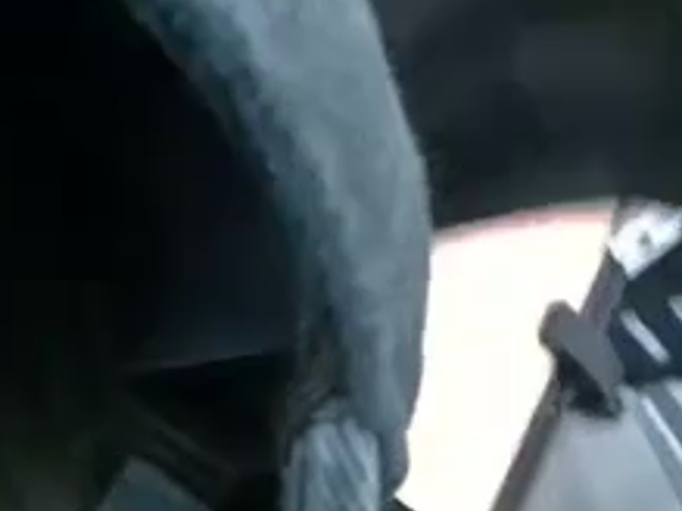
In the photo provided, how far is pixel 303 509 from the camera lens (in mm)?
70

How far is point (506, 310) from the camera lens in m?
0.520

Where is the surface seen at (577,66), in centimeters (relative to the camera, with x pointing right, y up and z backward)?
(3.3, 2.6, -15.1)

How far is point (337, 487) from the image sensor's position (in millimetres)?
71

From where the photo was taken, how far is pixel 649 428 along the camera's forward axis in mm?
1991

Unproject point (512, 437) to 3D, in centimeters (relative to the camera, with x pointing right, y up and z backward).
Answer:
(8.2, -9.0, -50.0)

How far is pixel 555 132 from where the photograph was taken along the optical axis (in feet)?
0.521

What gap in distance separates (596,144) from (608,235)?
0.443 metres

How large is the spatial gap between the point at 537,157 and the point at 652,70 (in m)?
0.021

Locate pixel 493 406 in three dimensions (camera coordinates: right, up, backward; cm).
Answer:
(7.2, -7.4, -49.7)

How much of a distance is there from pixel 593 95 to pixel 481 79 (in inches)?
0.65

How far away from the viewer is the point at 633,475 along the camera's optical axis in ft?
6.341

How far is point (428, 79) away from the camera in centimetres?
15.1

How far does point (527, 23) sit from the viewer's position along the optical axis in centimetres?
14.4

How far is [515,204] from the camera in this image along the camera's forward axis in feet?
0.561
